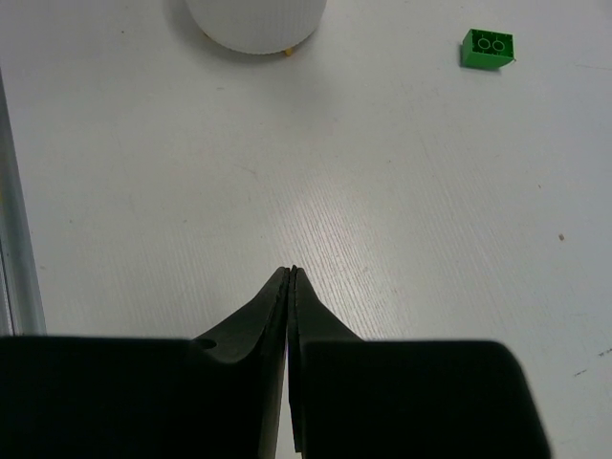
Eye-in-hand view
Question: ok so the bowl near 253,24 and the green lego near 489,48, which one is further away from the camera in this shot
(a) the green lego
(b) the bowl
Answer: (a)

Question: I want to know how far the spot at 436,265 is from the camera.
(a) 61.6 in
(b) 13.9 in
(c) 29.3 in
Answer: (b)

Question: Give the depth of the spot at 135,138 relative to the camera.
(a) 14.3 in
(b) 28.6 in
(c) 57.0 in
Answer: (a)

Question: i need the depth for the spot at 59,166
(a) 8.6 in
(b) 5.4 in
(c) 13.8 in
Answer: (c)

